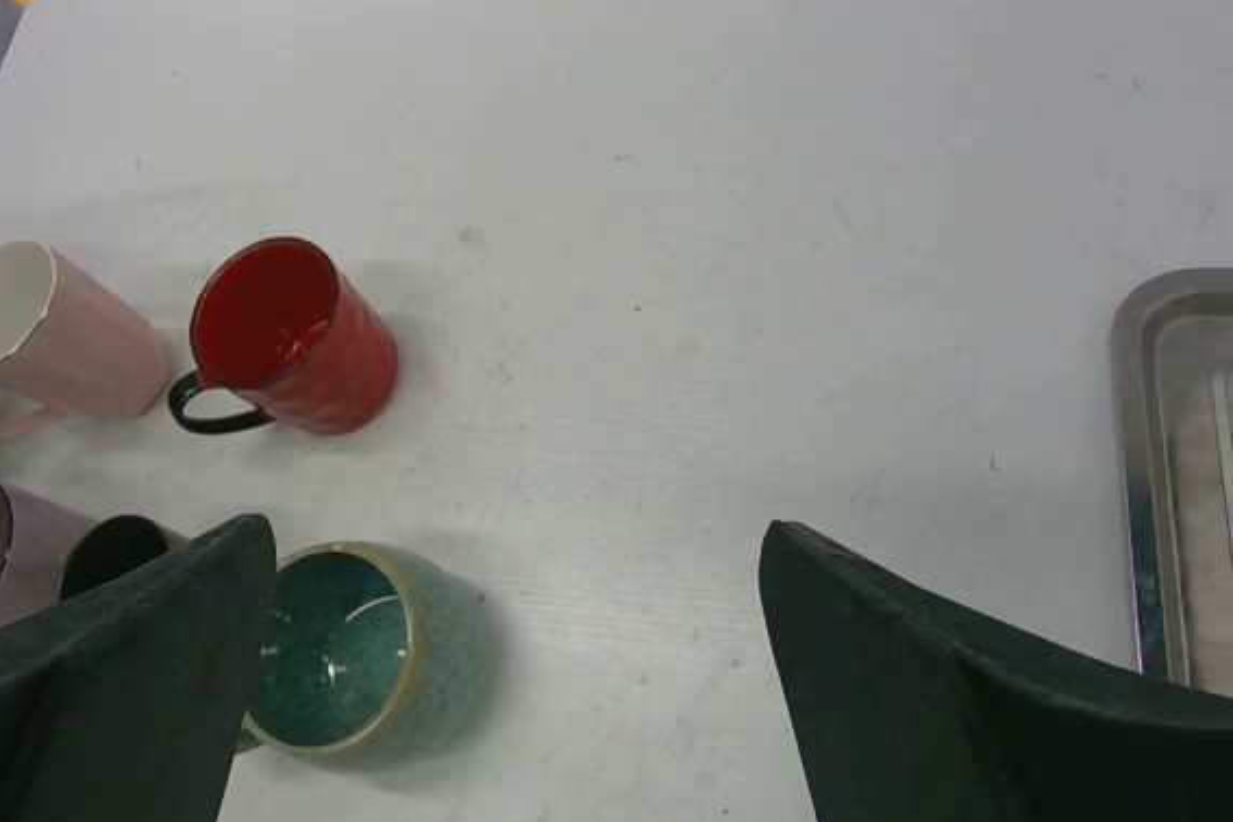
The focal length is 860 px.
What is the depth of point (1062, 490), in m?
0.381
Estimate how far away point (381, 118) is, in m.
0.583
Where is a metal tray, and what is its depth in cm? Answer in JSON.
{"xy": [1173, 329], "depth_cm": 38.8}
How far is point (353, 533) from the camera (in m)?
0.478
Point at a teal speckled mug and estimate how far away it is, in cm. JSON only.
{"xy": [370, 649], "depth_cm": 44.3}
